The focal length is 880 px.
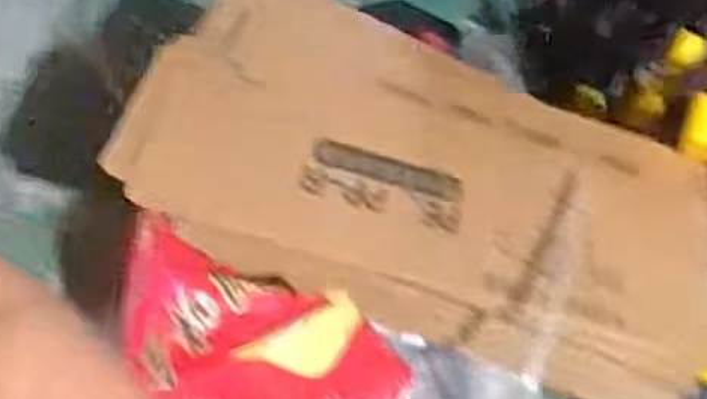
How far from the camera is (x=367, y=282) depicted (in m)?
0.698

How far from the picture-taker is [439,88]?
2.440ft

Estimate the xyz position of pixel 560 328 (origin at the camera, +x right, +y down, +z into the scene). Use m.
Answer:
(0.165, 0.103, 0.687)

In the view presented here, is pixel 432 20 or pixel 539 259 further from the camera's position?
pixel 432 20

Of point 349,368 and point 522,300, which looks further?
point 522,300

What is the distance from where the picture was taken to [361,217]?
2.273 ft

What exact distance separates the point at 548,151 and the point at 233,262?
273 mm

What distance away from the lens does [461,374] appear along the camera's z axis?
2.289ft

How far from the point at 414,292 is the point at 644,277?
0.620ft

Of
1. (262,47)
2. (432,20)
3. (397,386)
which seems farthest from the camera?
(432,20)

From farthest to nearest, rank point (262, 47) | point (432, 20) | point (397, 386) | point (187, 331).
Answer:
1. point (432, 20)
2. point (262, 47)
3. point (187, 331)
4. point (397, 386)

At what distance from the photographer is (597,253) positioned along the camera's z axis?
0.701 meters

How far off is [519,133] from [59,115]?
1.642 feet

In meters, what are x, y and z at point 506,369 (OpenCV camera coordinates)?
(0.121, 0.135, 0.688)

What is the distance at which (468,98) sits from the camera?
74.3 cm

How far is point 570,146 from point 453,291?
164mm

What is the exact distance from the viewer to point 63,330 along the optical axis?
310 millimetres

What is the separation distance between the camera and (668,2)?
3.099ft

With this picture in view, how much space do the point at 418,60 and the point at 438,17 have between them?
1.060 feet

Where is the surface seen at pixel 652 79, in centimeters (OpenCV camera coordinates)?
(29.0, -11.7, 83.1)

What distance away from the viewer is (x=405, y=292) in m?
0.697

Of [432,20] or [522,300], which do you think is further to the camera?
[432,20]

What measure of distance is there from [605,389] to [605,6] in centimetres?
48.0
